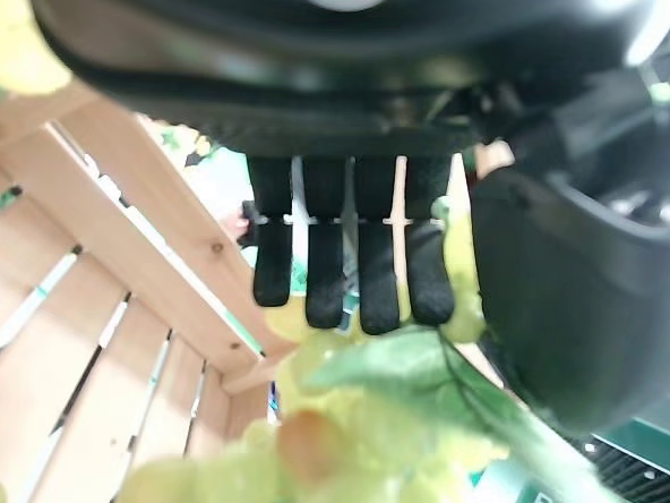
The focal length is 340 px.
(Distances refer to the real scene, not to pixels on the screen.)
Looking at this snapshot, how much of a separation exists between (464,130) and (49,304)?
37.2 centimetres

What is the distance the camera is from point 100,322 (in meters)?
0.345

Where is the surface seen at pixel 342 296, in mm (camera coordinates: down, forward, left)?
(14, 108, -2)

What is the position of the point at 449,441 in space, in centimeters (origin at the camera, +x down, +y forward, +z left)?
(4.8, 8.5, -2.9)

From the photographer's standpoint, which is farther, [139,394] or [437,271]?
[139,394]

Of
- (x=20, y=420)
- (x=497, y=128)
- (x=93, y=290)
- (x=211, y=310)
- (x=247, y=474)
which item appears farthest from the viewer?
(x=211, y=310)

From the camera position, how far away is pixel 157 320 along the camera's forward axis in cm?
41.2

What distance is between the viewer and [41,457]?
0.257 meters

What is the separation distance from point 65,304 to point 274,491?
32.3 cm

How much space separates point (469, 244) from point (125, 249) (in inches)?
14.66

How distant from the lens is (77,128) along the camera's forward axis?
1.027 ft

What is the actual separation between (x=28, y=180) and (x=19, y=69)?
26.7cm

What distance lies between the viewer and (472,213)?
7.0cm

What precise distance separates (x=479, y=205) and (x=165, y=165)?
34.4 cm

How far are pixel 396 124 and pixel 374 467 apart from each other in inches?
3.34

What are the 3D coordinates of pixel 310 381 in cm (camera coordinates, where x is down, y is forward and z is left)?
(3.7, 9.9, 0.7)

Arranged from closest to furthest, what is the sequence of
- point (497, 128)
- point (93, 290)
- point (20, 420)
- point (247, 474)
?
point (497, 128), point (247, 474), point (20, 420), point (93, 290)

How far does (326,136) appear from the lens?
6.6 cm

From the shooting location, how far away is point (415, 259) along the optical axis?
0.101 meters

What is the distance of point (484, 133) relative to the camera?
6.3cm

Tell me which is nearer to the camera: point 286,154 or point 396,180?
point 286,154

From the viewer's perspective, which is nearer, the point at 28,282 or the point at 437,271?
the point at 437,271

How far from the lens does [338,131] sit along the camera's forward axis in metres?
0.063
